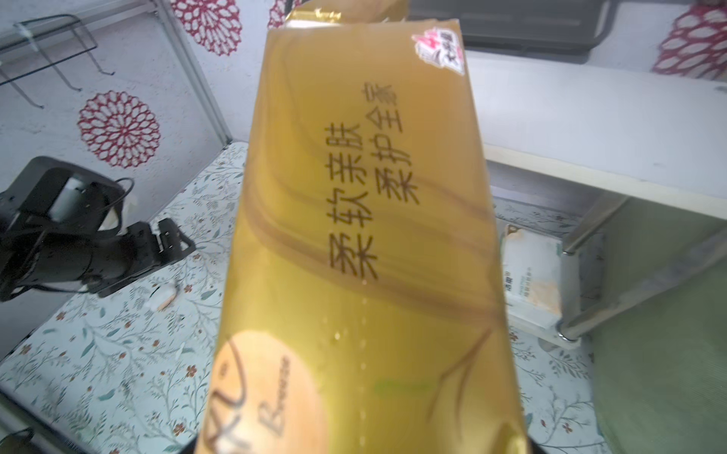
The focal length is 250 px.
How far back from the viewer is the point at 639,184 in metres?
0.201

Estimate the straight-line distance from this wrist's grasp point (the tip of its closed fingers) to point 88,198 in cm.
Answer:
34.9

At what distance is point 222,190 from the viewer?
2.409ft

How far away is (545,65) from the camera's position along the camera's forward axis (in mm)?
322

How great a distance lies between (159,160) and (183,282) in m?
0.397

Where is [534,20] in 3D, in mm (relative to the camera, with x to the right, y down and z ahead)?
(262, -281, 379)

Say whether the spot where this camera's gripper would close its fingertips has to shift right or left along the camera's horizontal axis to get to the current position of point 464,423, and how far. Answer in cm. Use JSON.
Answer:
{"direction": "right", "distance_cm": 2.0}

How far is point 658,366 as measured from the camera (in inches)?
10.79

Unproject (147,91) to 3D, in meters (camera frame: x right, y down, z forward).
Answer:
(-0.556, -0.320, 0.662)

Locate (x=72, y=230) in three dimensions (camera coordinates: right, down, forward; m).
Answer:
(-0.300, 0.008, 0.265)

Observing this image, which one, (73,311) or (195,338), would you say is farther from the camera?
(73,311)

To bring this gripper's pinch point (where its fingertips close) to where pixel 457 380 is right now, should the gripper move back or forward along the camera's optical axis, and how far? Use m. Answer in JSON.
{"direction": "back", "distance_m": 0.043}

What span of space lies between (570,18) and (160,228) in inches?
26.66

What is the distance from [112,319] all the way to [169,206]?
0.293 m

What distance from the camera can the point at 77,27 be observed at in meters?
0.513

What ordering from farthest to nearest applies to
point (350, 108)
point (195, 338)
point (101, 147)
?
1. point (101, 147)
2. point (195, 338)
3. point (350, 108)

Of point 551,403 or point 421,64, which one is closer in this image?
point 421,64

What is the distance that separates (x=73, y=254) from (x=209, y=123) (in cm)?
70.3

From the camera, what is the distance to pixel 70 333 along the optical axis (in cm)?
50.5

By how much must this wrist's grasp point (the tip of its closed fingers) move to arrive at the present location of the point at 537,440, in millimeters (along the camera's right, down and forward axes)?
(262, 250, 279)

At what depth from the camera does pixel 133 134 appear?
665 mm

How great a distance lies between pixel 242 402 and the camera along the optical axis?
0.050m

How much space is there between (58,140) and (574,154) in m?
0.895

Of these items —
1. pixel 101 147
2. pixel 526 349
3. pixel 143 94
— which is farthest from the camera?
pixel 143 94

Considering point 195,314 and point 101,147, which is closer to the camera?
point 195,314

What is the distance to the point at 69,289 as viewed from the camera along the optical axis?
0.944 ft

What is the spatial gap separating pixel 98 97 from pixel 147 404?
0.623 meters
